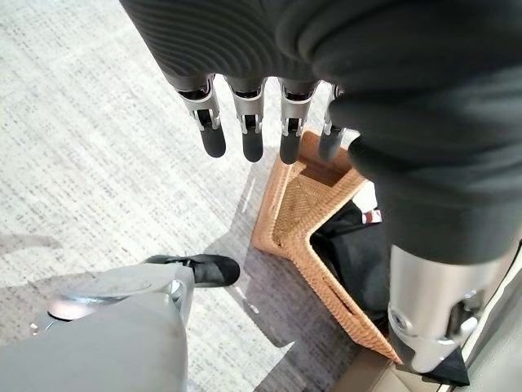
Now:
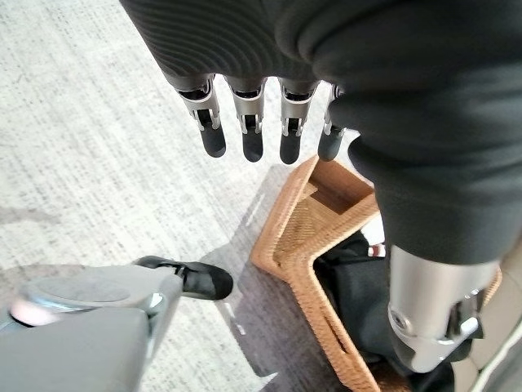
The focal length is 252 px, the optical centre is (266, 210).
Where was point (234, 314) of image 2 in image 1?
[245, 296]
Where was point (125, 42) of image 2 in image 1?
[86, 45]
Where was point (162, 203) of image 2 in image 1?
[157, 204]
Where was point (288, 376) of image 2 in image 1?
[305, 343]
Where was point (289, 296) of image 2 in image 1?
[294, 272]
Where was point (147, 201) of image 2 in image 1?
[142, 204]
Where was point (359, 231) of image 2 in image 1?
[350, 201]
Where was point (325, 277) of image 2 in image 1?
[323, 249]
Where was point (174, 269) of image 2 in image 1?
[181, 263]
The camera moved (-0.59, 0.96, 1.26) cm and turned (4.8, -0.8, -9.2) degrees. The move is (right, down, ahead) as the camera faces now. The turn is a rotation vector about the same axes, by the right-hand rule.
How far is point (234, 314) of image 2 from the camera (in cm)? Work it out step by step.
Match in image 1: (245, 296)
Lens distortion: small
Corrected for the turn = (245, 296) rotated by (-4.8, 0.8, 9.2) degrees = (232, 316)
Parallax in x = 232 - 234 = -2 px, too small to triangulate
Depth by eye ≈ 54.4 cm
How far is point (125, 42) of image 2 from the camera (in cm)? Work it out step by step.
Match in image 1: (86, 45)
Lens distortion: small
Corrected for the turn = (86, 45) rotated by (-4.8, 0.8, 9.2) degrees = (126, 51)
Parallax in y = 51 - 42 = 9 px, too small to triangulate
Depth by eye ≈ 56.1 cm
